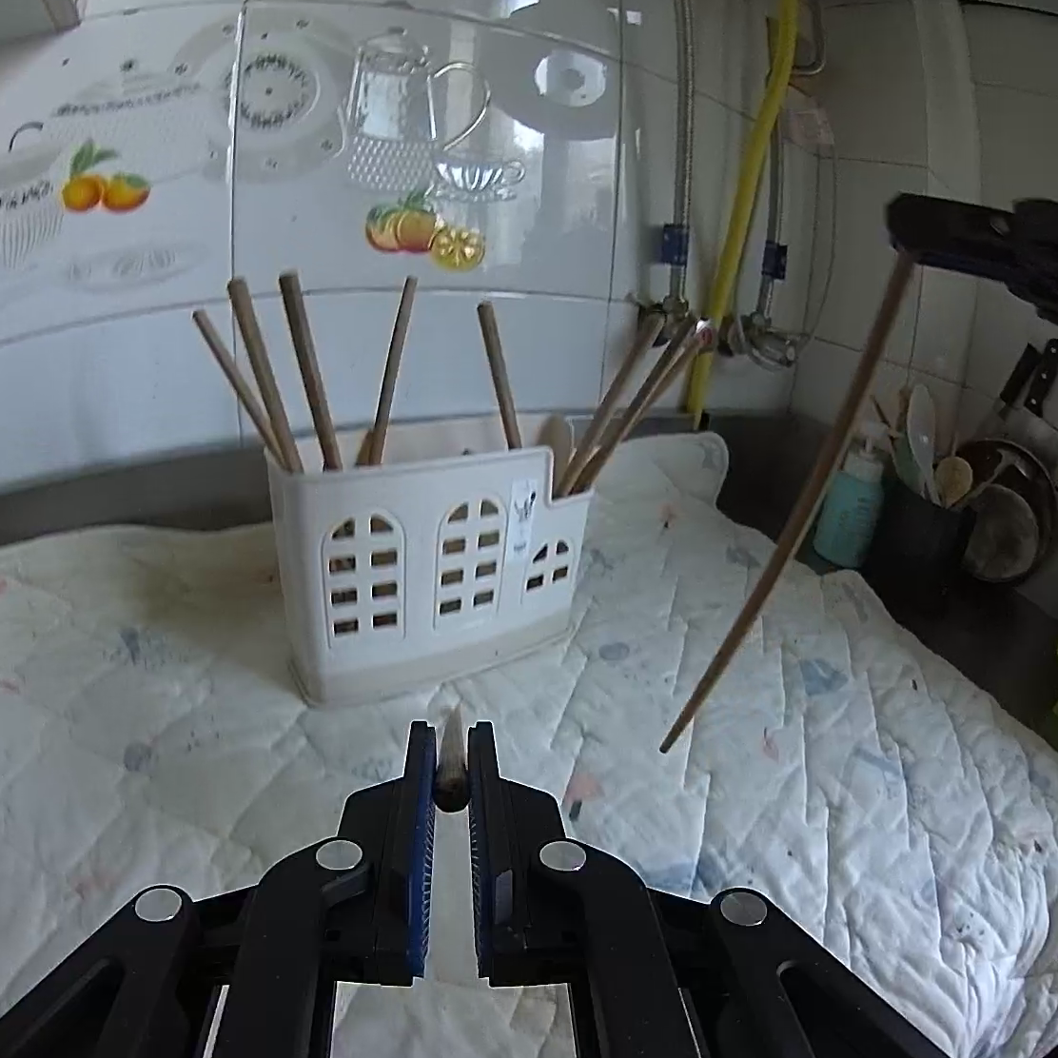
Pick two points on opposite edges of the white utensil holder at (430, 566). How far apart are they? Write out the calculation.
True size ~ 15.7 cm
Edge pixels: (420, 423), (455, 676)
Size in pixels = sqrt((455 - 420)**2 + (676 - 423)**2) = 255 px
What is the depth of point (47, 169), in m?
0.25
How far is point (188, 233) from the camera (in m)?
0.32
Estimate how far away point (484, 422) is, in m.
0.36
